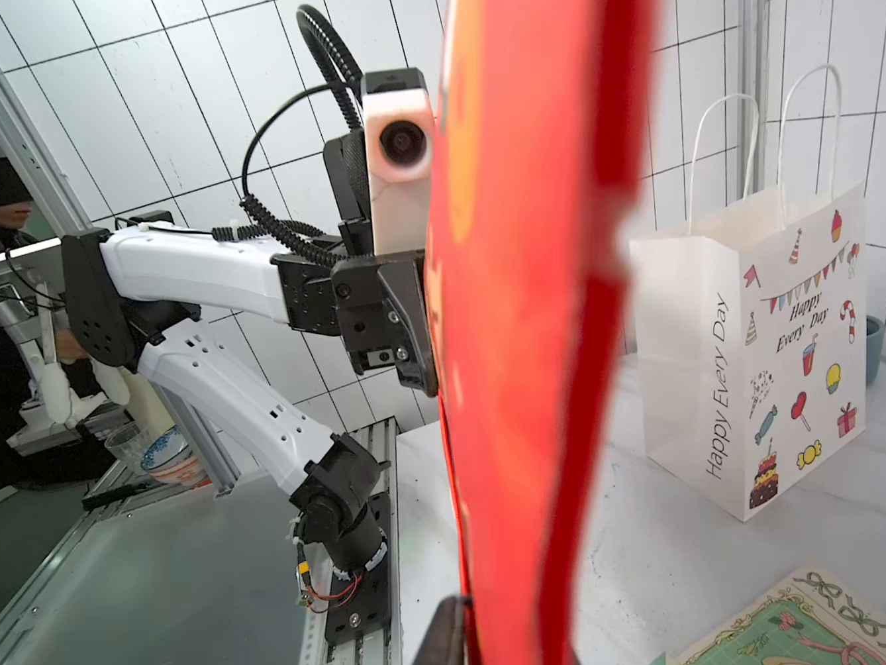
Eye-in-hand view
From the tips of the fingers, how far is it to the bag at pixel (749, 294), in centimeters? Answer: ~36.4 cm
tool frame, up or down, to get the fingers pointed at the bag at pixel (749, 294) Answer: down
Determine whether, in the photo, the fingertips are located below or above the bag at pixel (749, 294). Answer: below
